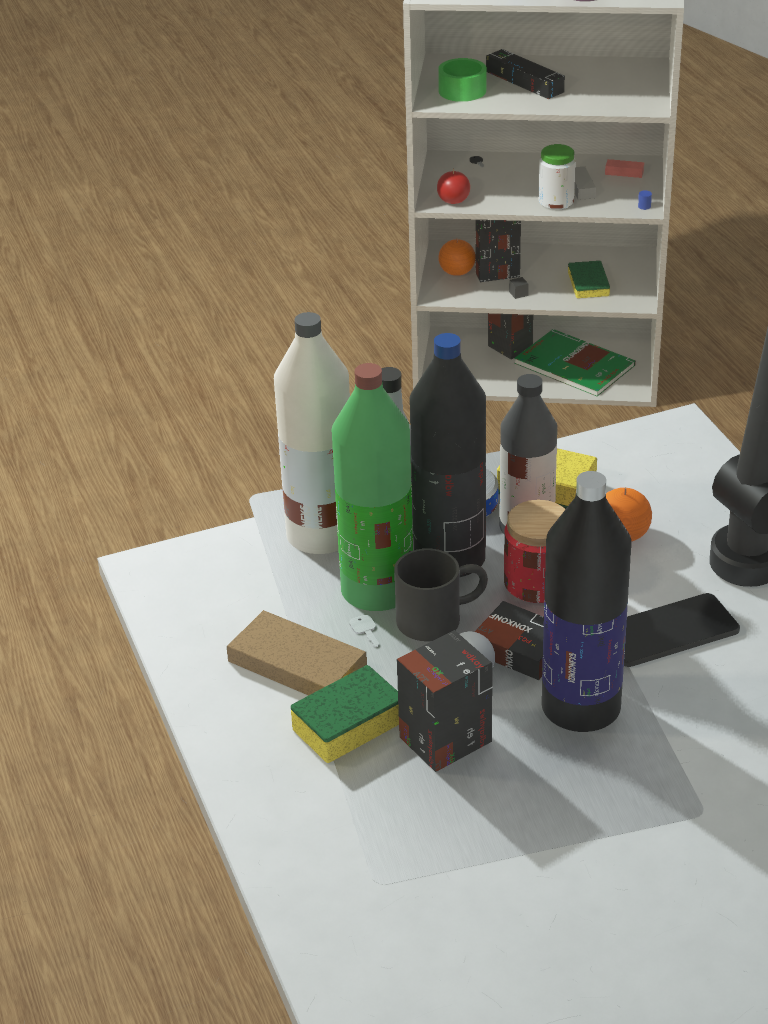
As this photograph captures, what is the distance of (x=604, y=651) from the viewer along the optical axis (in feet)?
6.525

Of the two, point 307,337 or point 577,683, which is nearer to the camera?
point 577,683

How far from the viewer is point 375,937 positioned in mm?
1842

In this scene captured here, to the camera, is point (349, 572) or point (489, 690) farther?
point (349, 572)

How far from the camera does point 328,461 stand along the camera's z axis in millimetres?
2232

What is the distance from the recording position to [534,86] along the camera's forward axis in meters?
3.656

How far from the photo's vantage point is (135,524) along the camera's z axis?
370.6 cm

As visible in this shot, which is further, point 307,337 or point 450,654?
point 307,337

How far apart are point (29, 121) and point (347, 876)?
3652 millimetres

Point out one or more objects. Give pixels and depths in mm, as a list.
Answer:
- mug (431,593): 2137 mm

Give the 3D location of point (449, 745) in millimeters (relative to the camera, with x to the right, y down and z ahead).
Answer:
(70, 248, 2005)

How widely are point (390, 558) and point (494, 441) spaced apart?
5.686 ft

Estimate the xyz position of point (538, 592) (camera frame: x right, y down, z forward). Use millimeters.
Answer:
(181, 94, 2211)

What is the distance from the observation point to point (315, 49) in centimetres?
544.6

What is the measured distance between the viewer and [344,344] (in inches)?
165.31

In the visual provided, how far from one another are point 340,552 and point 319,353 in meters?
0.235

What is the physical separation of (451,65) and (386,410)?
1777 millimetres

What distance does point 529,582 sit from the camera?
86.78 inches
